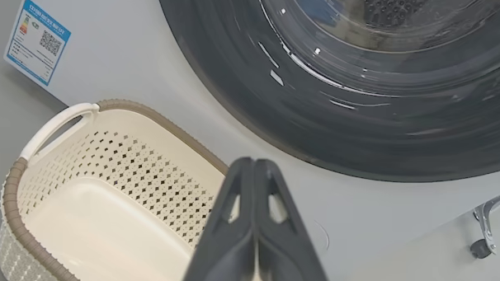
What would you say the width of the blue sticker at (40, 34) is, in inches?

about 2.4 inches

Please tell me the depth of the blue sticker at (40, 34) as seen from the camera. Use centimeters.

about 45.8 centimeters

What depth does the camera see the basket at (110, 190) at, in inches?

about 20.4 inches

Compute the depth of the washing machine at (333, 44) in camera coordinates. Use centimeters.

about 41.7 centimeters

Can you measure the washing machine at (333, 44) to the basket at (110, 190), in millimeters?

about 333 millimeters

